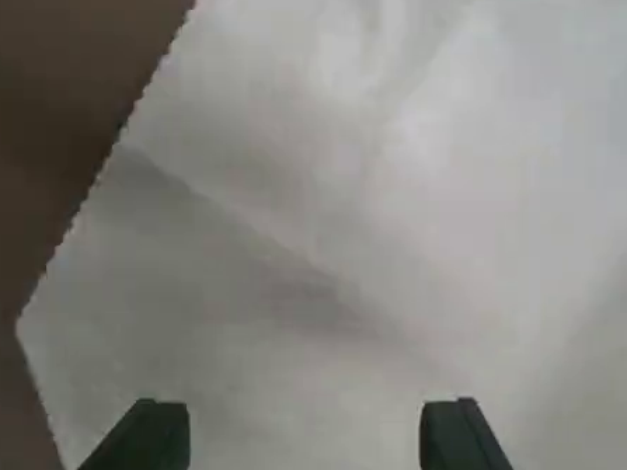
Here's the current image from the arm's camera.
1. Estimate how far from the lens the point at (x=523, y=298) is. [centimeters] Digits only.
23.6
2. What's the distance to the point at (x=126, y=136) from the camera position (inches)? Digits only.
8.2
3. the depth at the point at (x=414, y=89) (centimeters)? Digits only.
20.8
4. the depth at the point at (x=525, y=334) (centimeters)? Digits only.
24.2
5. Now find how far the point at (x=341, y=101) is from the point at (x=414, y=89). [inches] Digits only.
1.1
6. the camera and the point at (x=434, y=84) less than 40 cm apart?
yes
